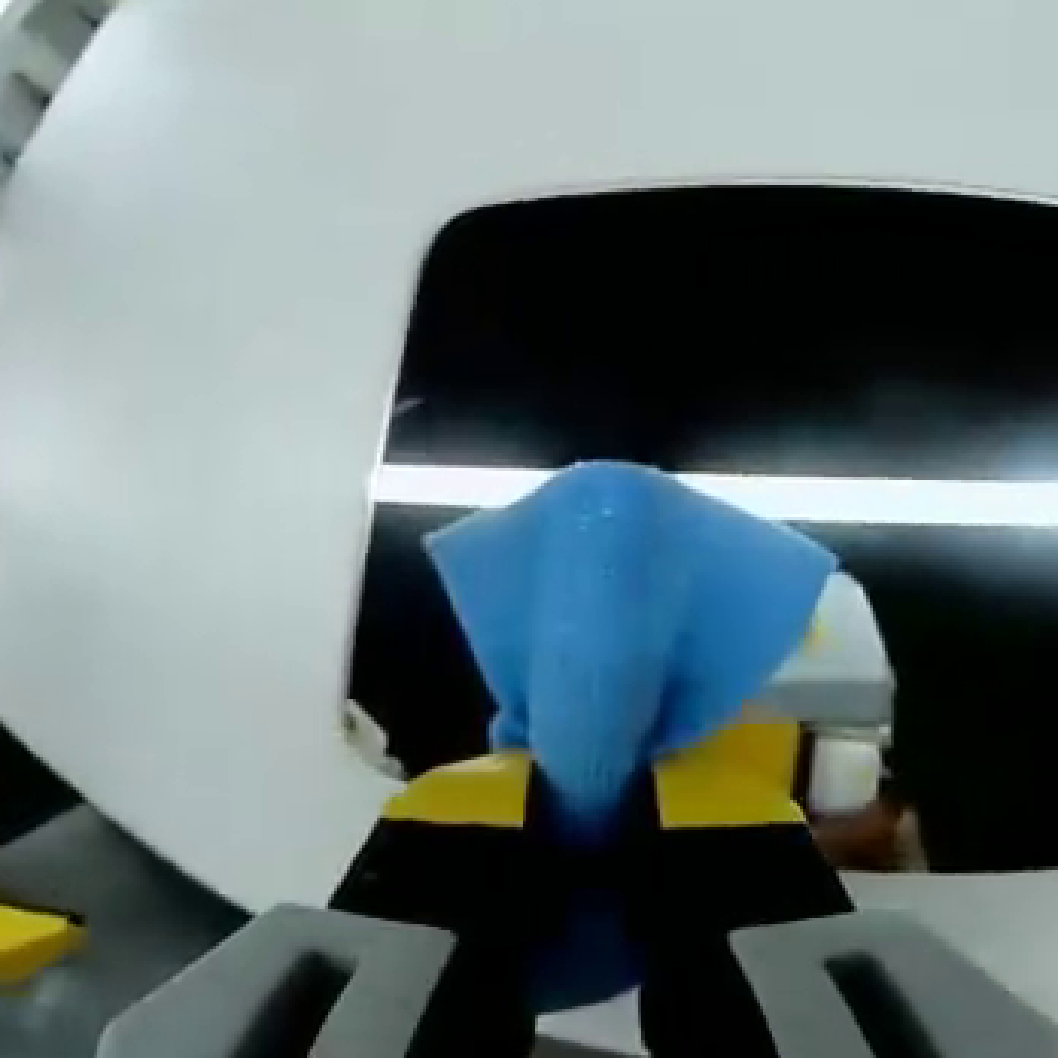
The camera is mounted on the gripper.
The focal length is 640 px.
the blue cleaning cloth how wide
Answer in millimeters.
54 mm

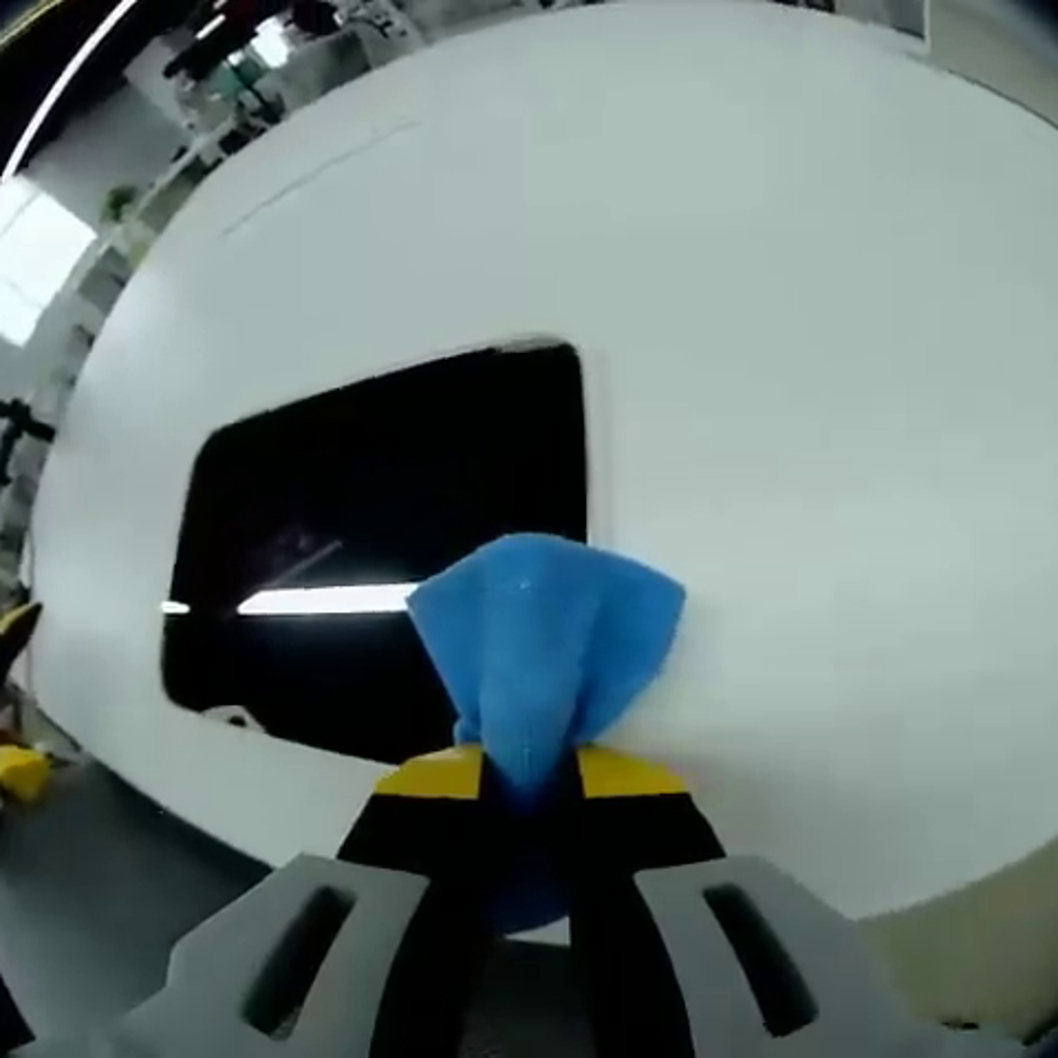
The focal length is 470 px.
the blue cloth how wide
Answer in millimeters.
57 mm

